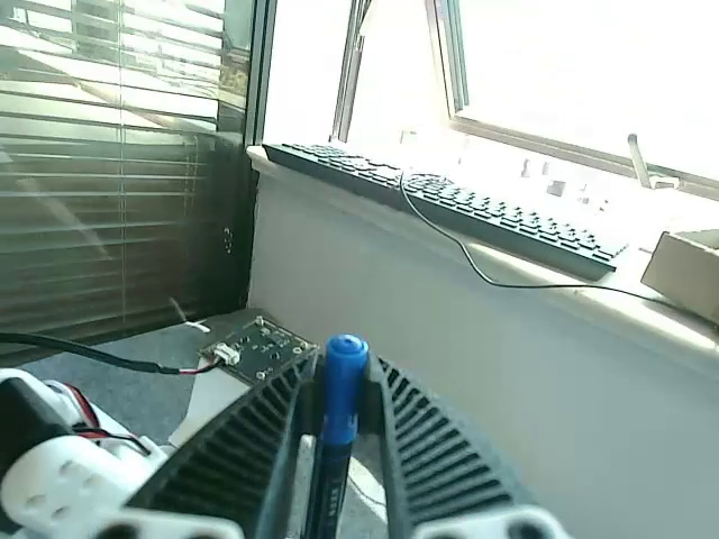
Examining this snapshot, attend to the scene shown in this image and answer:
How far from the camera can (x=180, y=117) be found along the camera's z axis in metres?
0.690

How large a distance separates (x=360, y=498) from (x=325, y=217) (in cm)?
33.6

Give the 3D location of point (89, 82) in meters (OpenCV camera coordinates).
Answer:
(-0.333, -0.221, 0.597)

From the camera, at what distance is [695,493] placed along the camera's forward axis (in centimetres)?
42.1

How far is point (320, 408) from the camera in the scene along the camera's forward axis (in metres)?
0.123

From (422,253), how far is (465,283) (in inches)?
2.40

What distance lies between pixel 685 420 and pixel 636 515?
0.112 m

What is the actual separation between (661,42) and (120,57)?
0.705 meters

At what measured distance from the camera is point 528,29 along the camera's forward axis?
2.657 feet

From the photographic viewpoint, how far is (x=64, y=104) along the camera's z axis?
0.587 m

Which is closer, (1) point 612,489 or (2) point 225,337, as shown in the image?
(1) point 612,489

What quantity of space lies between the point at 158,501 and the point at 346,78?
0.828m

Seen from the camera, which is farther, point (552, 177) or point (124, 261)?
point (552, 177)

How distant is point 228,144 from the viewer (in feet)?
2.442

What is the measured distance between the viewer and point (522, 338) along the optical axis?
500mm

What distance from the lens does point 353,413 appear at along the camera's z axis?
0.126 metres

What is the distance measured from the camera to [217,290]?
2.724 ft

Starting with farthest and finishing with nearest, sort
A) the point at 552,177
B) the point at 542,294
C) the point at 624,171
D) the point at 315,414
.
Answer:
the point at 552,177
the point at 624,171
the point at 542,294
the point at 315,414

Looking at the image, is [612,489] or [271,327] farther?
[271,327]

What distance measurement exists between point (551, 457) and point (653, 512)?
0.314 feet

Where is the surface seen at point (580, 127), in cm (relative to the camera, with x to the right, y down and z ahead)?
(33.7, -23.2, 82.4)

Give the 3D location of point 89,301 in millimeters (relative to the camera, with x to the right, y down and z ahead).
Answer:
(-389, 43, 698)

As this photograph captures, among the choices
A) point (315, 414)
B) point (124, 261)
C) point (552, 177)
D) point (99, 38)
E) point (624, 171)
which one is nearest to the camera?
point (315, 414)
